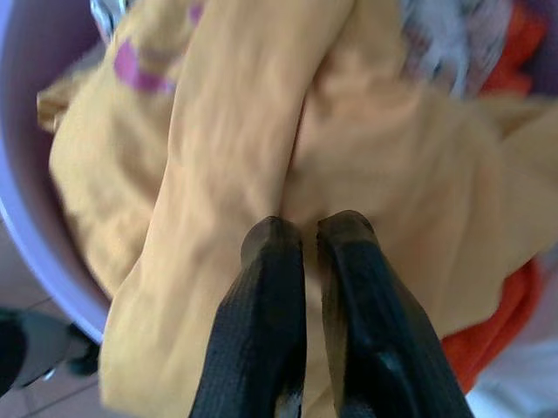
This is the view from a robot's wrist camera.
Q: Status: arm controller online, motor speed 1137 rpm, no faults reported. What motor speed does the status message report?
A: 1137 rpm
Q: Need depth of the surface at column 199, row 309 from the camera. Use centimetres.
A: Around 11.4 cm
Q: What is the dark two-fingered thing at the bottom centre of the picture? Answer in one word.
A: Gripper
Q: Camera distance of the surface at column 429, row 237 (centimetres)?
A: Around 10.8 cm
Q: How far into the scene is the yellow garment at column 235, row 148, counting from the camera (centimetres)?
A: Around 10.6 cm
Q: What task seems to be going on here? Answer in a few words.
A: Picking up cloth items
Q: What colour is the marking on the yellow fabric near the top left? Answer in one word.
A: Purple
